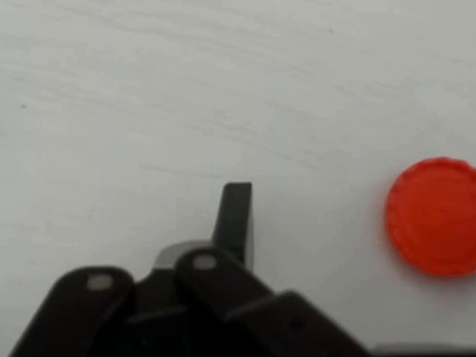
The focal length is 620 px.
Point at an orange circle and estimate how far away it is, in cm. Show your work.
Position in the image: (444, 217)
Opposite edges: (444, 157), (444, 279)
Size in the image = 279 - 157 = 122 px
True size ~ 3.3 cm
Depth = focal length * true size / size in the image = 620 * 3.3 / 122 = 16.8 cm
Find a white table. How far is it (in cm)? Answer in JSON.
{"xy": [142, 51], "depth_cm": 18.2}
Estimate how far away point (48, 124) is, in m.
0.176
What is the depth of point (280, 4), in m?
0.187
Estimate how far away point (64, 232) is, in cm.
16.8
